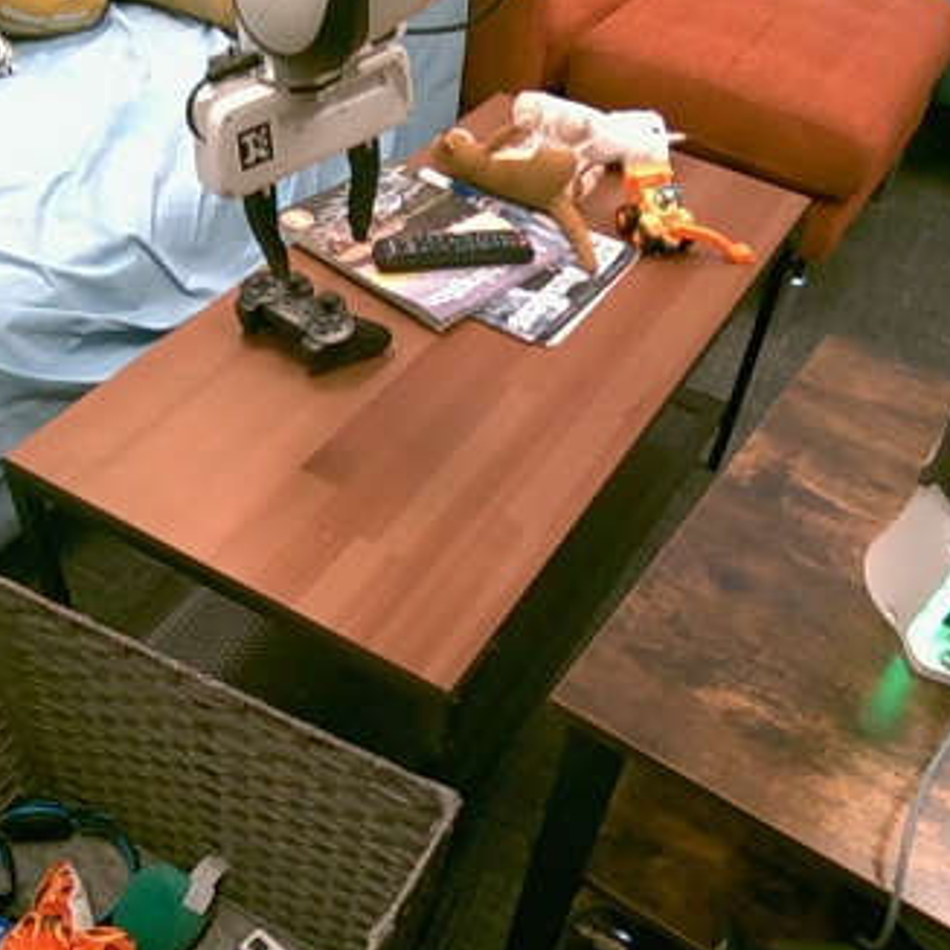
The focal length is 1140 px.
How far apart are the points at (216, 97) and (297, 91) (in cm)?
6.3
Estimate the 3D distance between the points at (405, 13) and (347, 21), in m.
0.071
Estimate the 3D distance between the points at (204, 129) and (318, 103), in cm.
9.8
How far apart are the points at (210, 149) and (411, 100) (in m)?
0.192
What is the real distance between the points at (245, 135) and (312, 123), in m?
0.062
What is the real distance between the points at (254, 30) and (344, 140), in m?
0.213
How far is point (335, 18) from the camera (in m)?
0.690
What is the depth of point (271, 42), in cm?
71.3
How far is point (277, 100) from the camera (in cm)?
85.9
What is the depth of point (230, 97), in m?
0.837
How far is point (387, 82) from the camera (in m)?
0.926
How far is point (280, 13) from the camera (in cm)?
69.4
